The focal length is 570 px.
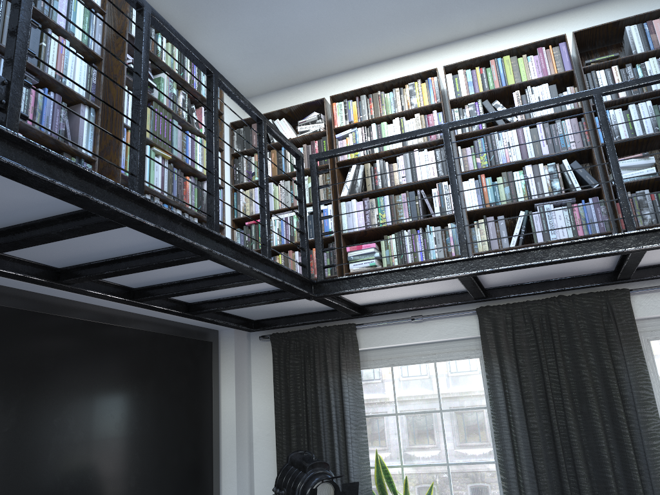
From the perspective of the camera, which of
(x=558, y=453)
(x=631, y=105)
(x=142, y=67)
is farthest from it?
(x=631, y=105)

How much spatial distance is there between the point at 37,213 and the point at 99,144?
1069mm

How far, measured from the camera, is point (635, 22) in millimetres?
3874

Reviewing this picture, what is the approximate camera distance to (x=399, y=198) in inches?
161

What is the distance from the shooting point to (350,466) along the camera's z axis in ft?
12.7

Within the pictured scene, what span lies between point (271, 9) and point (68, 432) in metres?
2.98

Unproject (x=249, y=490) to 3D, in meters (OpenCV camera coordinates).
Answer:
(-0.58, 1.89, 4.08)

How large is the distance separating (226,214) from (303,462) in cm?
199

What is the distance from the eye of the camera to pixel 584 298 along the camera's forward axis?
362 centimetres

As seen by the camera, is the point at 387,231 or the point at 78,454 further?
the point at 387,231

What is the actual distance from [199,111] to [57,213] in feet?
6.53

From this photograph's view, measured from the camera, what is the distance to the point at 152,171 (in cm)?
319

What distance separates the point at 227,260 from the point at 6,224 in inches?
33.6

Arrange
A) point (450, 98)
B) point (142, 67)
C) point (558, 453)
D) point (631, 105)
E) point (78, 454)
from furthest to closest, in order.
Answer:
point (450, 98) → point (631, 105) → point (558, 453) → point (78, 454) → point (142, 67)

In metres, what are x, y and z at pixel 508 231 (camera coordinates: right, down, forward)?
(1.25, 0.05, 4.00)

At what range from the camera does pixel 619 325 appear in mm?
3496

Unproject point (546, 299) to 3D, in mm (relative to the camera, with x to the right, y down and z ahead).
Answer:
(1404, 484, 3697)

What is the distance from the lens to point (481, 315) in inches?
151

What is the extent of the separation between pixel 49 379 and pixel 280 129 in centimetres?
257

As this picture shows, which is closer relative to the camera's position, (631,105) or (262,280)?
(262,280)

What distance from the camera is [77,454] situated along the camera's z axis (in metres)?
2.85

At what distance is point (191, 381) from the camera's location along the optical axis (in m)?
3.85

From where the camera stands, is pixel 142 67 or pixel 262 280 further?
pixel 262 280
